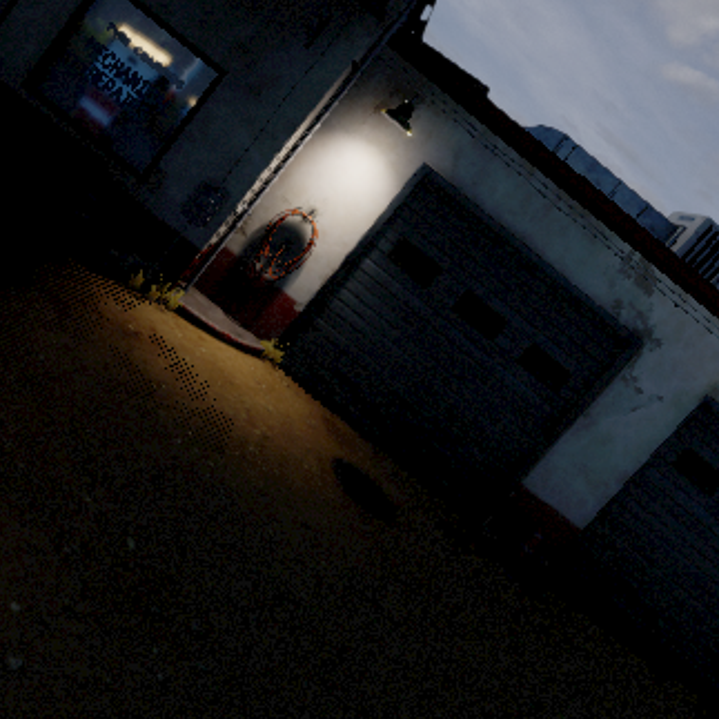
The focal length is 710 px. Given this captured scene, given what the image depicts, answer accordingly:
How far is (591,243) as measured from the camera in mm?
8875

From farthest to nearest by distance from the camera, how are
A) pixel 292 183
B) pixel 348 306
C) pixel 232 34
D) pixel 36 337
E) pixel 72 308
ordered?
pixel 348 306 → pixel 292 183 → pixel 232 34 → pixel 72 308 → pixel 36 337

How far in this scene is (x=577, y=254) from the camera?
8.91m

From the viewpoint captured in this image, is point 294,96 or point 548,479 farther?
point 548,479

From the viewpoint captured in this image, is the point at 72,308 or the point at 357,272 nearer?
the point at 72,308

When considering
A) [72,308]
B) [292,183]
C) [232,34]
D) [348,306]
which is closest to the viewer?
[72,308]

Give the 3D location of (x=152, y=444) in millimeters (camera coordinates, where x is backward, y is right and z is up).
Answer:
(-5566, -1605, -608)

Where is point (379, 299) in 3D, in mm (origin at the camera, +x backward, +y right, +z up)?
(-9189, 234, 829)

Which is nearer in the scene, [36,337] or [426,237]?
[36,337]

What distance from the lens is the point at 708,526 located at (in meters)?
10.1

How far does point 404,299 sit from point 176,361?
3246mm

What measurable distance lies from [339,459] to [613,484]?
3759 mm

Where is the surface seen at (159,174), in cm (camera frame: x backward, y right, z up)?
(-766, -227, 210)

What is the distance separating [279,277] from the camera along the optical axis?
8.74 meters

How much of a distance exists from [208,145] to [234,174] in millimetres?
438

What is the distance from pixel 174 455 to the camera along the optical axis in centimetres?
567

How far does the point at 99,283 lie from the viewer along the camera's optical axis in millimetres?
7323

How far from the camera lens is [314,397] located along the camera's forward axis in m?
9.53

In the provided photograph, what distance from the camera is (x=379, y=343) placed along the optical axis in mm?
9358

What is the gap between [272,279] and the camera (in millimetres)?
8923

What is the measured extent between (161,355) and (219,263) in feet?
7.22

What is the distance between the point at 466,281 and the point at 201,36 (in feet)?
14.4

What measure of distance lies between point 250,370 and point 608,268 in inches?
180
